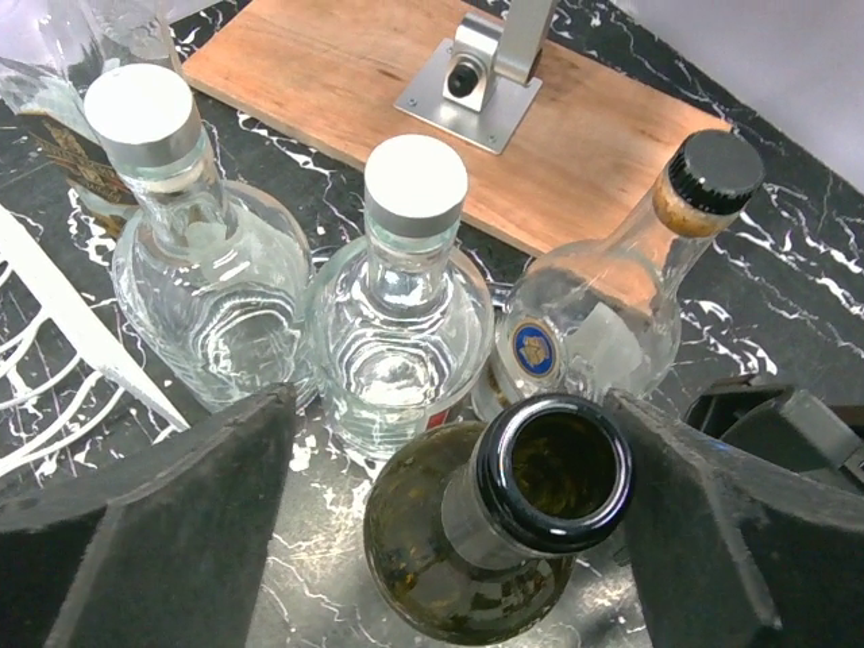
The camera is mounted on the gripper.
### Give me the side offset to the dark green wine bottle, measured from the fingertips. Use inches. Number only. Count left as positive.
-0.4

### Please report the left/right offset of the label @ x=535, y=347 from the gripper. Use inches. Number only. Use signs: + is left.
-1.6

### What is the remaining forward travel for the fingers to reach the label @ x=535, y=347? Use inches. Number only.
3.5

